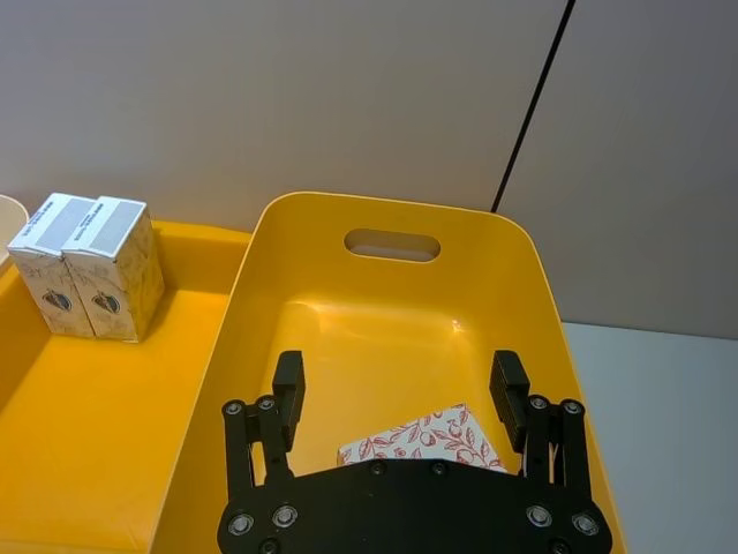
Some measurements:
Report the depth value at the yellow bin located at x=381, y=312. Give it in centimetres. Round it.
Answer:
42 cm.
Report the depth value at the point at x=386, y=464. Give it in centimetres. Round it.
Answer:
12 cm.
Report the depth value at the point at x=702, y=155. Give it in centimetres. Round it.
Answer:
31 cm.
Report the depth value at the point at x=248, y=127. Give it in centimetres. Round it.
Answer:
32 cm.
